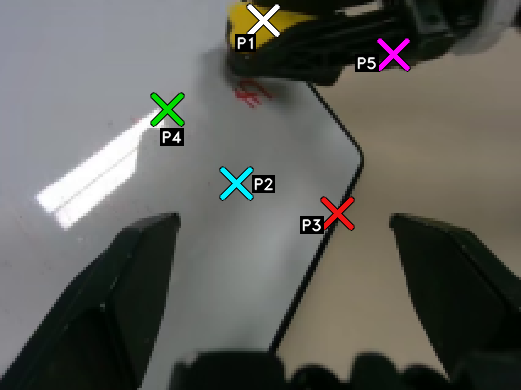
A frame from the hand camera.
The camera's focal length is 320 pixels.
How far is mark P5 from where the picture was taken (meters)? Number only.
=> 0.154
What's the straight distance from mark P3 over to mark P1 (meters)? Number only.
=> 0.127
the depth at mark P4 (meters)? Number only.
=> 0.159
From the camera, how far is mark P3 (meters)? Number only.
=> 0.217
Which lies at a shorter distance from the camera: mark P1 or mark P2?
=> mark P1
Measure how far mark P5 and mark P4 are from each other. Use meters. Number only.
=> 0.114
